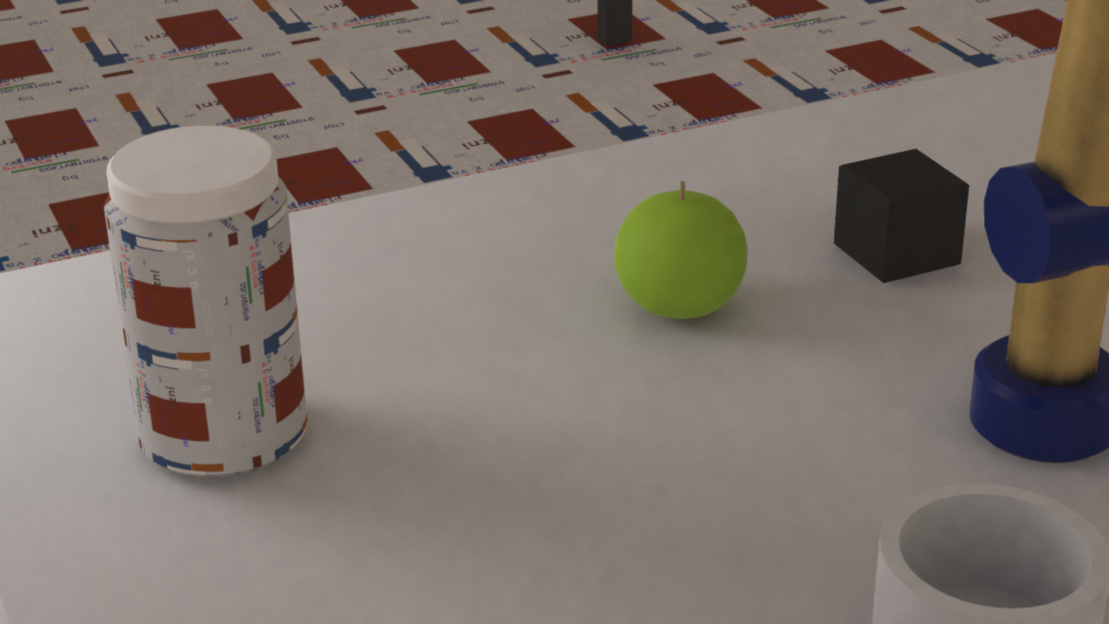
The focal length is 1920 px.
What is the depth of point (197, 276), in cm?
84.6
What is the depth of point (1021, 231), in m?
0.867
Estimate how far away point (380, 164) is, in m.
2.643
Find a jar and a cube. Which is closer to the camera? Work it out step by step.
Jar: pixel (207, 299), depth: about 85.2 cm
Cube: pixel (900, 215), depth: about 104.2 cm
Compare the depths: 85.2 < 104.2
Closer: jar
